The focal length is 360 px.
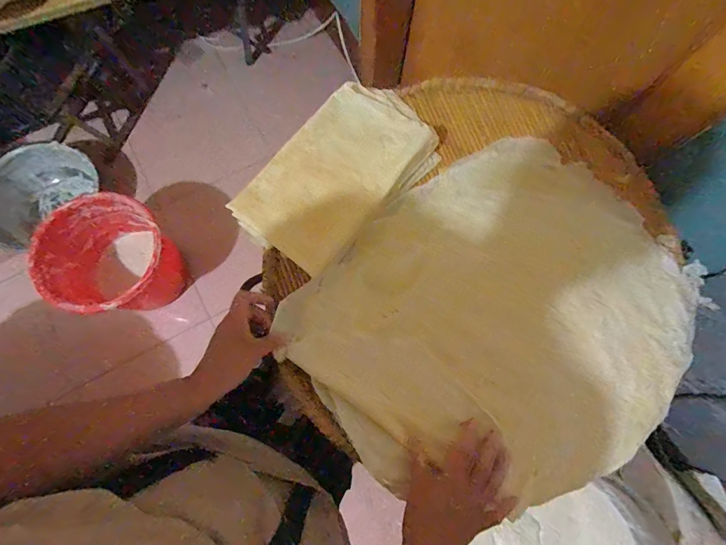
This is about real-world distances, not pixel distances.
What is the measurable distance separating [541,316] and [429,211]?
0.219m

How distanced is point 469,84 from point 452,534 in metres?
0.645

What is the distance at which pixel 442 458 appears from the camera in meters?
0.469

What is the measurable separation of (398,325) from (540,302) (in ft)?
0.675

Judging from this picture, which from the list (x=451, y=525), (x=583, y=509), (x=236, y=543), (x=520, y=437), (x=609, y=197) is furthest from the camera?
(x=583, y=509)

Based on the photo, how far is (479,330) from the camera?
510mm

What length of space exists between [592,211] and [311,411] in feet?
1.649

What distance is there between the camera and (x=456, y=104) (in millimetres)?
588

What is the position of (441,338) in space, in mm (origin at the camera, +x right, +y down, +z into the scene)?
(111, 94, 512)

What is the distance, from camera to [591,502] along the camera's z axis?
64.4 centimetres

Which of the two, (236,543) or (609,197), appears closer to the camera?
(236,543)

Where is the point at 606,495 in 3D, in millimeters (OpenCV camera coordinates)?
(437, 400, 641)

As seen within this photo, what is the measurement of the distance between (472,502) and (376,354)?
0.700 ft

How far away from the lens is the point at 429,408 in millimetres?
493

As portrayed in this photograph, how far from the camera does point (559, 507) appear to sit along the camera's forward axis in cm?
65.9

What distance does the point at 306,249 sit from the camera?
19.76 inches

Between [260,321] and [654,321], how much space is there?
21.57 inches

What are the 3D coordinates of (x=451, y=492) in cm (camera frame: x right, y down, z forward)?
(11.1, 27.5, 44.8)

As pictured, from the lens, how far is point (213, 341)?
1.468 ft

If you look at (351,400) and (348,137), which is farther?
(348,137)

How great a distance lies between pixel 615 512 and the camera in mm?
631

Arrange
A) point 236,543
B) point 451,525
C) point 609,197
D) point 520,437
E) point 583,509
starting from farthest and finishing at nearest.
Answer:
point 583,509, point 609,197, point 520,437, point 451,525, point 236,543
